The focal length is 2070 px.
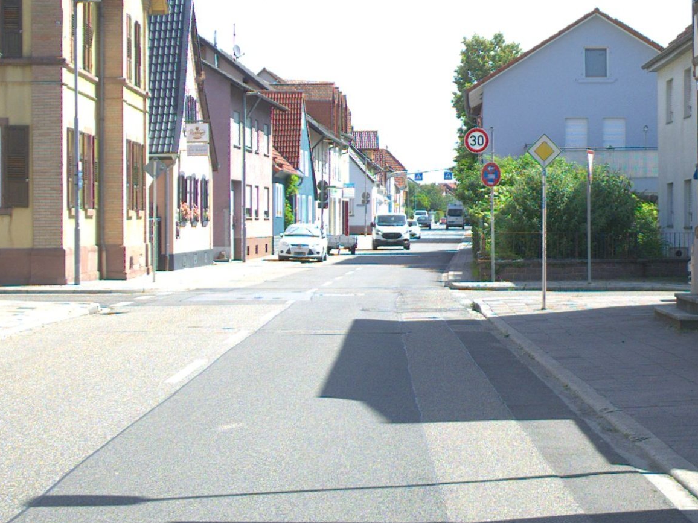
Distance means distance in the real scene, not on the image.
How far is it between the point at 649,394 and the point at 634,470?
504 cm

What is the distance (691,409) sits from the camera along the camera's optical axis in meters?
16.1

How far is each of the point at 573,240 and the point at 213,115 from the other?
22045 mm

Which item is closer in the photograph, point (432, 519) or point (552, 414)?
point (432, 519)

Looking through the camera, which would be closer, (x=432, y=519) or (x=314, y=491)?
(x=432, y=519)

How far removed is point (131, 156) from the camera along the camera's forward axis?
53.0 metres

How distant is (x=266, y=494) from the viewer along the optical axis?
11.2 m

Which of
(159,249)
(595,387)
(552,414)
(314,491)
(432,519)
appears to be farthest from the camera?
(159,249)

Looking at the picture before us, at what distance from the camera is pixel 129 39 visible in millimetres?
52868

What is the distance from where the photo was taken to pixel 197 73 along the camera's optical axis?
65.5 meters

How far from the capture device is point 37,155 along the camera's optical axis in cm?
4655

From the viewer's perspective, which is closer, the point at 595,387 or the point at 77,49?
the point at 595,387

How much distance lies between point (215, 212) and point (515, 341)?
1670 inches

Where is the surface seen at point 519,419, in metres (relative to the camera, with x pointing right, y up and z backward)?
(1.29, -1.19, -15.64)

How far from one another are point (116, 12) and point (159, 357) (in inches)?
1229

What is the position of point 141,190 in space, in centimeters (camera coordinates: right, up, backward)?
(-530, 180, -5302)

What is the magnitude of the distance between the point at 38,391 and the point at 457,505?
8.09 m

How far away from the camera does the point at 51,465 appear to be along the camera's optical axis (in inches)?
499

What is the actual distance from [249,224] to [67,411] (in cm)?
6217

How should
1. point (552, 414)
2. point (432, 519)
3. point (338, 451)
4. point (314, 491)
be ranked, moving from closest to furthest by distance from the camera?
point (432, 519), point (314, 491), point (338, 451), point (552, 414)

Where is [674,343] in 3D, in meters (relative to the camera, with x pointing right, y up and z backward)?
(3.78, -0.95, -23.95)

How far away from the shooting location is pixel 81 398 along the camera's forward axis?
17.6 m

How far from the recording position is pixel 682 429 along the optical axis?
575 inches
